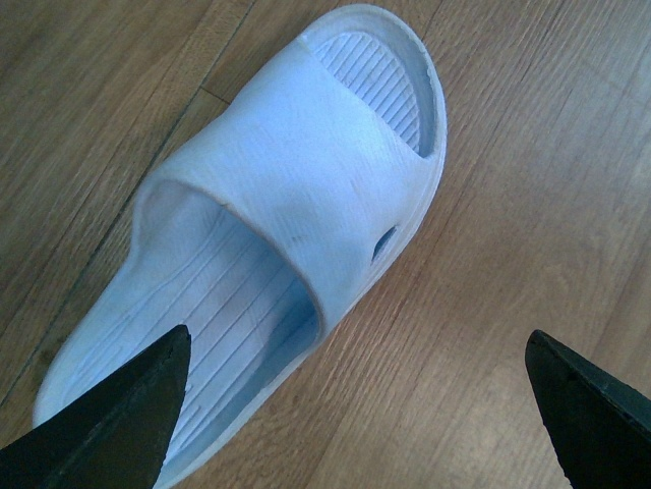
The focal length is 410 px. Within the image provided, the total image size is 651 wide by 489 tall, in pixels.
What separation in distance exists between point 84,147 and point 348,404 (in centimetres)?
17.5

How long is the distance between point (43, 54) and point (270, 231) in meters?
0.153

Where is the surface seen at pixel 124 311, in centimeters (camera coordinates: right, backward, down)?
(-8.4, -16.8, 2.6)

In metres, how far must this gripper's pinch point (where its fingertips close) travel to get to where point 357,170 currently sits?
0.071

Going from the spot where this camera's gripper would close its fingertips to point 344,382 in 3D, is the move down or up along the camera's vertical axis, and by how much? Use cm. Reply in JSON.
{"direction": "down", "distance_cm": 4.3}

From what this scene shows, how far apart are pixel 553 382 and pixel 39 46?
24.2 cm

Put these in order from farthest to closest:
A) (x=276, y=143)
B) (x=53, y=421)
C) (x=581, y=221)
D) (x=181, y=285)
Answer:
1. (x=581, y=221)
2. (x=181, y=285)
3. (x=276, y=143)
4. (x=53, y=421)

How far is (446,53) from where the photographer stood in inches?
8.50

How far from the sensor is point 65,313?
0.180m

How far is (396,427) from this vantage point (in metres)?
0.201

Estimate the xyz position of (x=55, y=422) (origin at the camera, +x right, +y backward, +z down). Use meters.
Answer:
(-0.044, -0.066, 0.028)

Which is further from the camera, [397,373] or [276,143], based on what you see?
[397,373]

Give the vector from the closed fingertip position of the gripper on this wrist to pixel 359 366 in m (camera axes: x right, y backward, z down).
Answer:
(0.009, -0.099, 0.035)

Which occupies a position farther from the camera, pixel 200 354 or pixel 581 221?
pixel 581 221

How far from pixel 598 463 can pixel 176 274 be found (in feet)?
0.510

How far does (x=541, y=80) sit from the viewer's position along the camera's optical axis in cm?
22.7

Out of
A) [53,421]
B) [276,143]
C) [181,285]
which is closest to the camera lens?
[53,421]

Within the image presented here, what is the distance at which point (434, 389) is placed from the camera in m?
0.205

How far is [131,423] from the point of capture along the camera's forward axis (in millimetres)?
74

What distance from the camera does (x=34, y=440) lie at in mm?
62

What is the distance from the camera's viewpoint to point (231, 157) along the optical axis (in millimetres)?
135

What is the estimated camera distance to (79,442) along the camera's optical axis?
0.203ft

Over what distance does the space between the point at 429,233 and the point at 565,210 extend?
83mm

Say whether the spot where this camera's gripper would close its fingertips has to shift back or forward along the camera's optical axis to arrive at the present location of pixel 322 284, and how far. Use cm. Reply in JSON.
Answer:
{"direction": "forward", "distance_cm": 3.7}

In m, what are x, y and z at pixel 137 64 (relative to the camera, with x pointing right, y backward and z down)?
(-0.090, -0.192, -0.088)

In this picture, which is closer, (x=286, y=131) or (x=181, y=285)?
(x=286, y=131)

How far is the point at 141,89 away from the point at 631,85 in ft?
0.897
